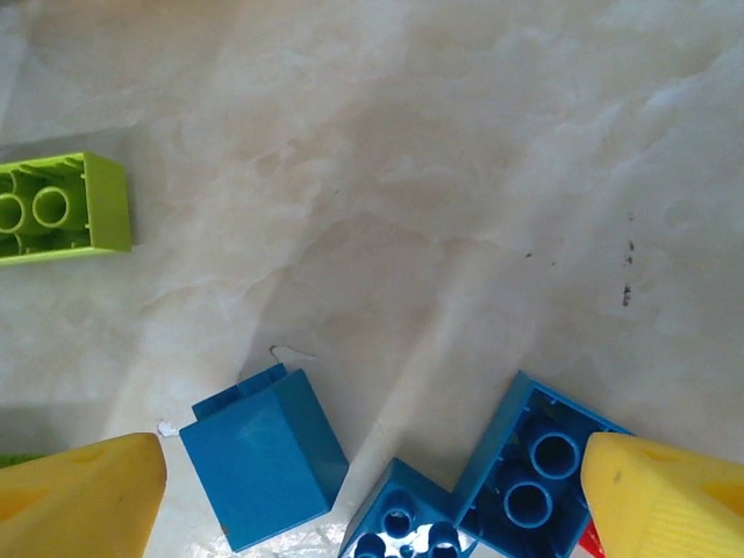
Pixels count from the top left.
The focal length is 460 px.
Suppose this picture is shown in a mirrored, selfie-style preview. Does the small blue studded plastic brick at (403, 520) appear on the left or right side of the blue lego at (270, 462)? Left.
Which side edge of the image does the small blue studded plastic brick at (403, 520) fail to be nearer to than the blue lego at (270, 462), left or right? Left.
